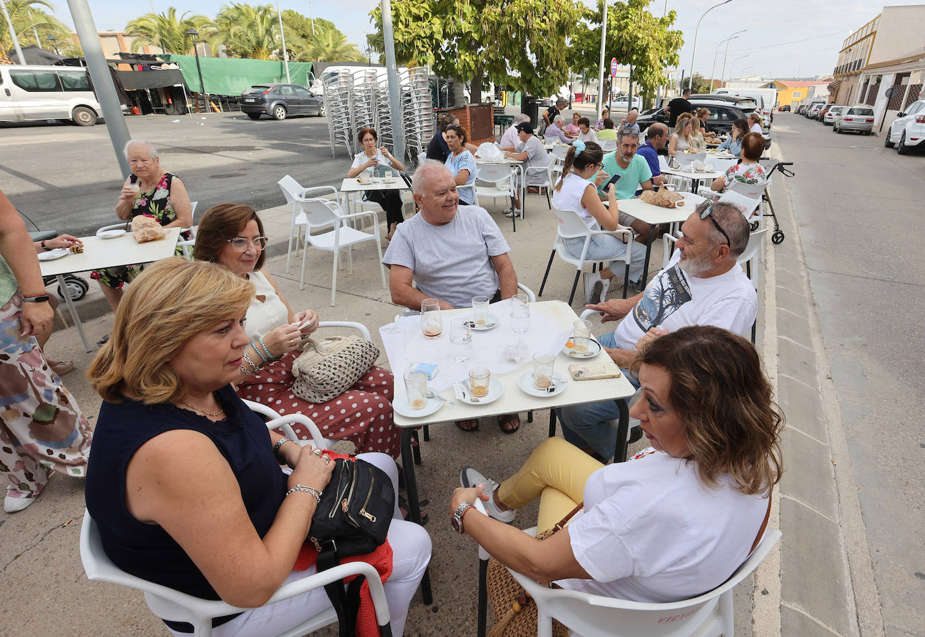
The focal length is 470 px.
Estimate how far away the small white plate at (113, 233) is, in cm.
377.9
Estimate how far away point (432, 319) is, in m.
2.377
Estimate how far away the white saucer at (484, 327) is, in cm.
243.8
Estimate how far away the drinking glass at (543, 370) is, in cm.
193.5
